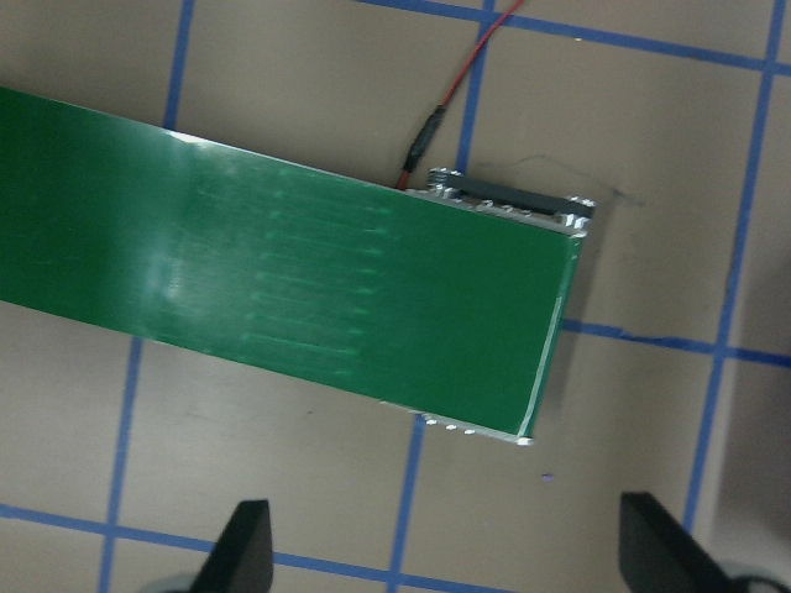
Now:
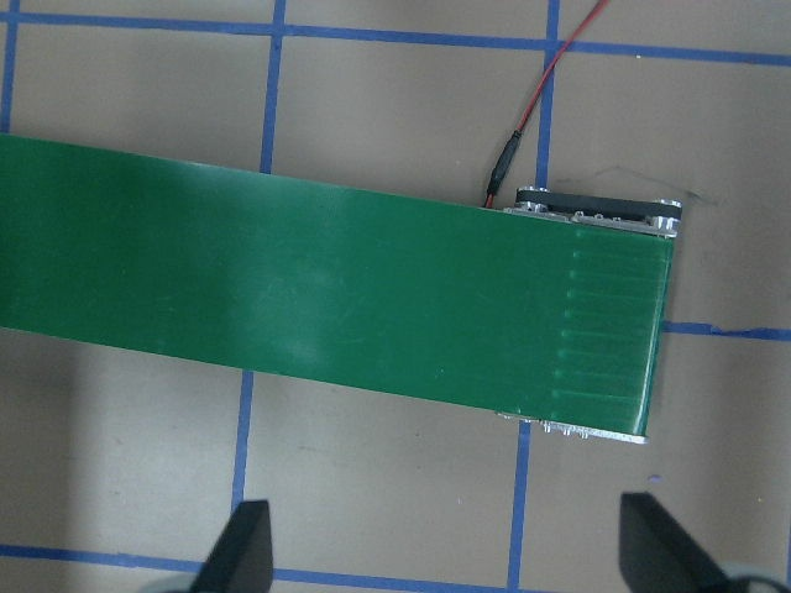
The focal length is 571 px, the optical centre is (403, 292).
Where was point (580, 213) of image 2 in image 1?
[488, 202]
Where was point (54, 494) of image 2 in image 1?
out of view
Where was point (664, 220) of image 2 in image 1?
[574, 218]
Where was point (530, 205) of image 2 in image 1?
[441, 189]
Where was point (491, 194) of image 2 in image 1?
[407, 171]
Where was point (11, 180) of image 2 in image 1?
out of view
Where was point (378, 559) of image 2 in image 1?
hidden
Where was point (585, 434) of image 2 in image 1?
[469, 430]
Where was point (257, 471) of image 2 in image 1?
[142, 433]
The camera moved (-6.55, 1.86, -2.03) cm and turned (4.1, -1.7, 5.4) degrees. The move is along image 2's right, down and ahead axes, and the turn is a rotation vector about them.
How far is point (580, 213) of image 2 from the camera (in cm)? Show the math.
In image 1: (488, 202)
Lens distortion: small
Corrected for the turn = (488, 202) rotated by (-4.1, 1.7, -5.4) degrees = (498, 235)
Parallax in x = 498 - 580 = -82 px
Pixels from centre = 498 - 403 = 95 px
Depth = (focal length * move right - pixels from centre * move ahead) / parallax = (571 * (-6.55) - 95 * (-2.03)) / (-82) = (-3740.05 - (-192.85)) / (-82) = -3547.2 / (-82) = 43.3 cm
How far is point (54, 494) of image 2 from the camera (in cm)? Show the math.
In image 1: out of view, so can't triangulate
Depth: about 50.4 cm
